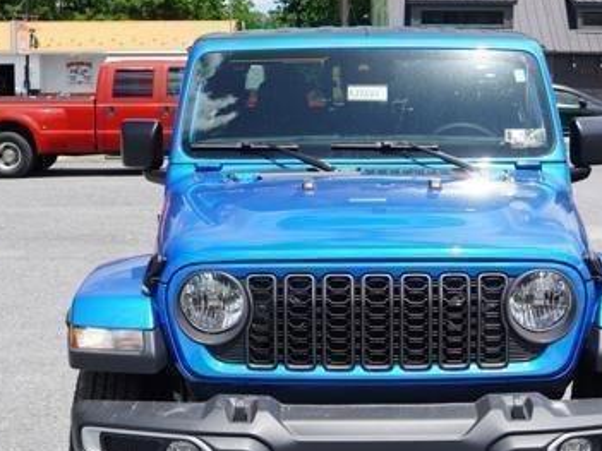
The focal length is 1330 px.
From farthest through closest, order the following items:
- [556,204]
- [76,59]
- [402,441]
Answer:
[76,59] > [556,204] > [402,441]

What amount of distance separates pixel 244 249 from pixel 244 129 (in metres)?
1.39

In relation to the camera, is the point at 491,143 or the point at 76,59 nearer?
the point at 491,143

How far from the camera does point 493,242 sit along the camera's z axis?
3.95 m

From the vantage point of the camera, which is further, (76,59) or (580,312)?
(76,59)

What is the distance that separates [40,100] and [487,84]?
17.7m

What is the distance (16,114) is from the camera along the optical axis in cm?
2215

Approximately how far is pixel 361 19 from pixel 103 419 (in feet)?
250

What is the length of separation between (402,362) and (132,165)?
6.61ft

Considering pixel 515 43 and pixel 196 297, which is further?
pixel 515 43

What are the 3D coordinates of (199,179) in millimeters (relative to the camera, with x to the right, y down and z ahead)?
(-382, -175, 5066)

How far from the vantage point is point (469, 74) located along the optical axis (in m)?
5.32

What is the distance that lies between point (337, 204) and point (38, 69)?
5755 centimetres

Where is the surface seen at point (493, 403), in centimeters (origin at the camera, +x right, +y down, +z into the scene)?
(54, 50, 372)

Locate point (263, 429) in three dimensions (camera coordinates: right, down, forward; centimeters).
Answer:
(-11, 57, 369)

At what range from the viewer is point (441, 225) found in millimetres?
4101

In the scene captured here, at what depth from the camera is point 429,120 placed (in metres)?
5.24

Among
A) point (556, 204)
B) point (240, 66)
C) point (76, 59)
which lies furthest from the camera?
point (76, 59)

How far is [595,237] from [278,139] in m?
8.96

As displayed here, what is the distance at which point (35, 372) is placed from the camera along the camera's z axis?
25.6ft

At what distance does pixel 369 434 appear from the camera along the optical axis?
3.65 metres

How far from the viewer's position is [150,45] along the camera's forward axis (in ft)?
194

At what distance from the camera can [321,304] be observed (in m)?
3.94
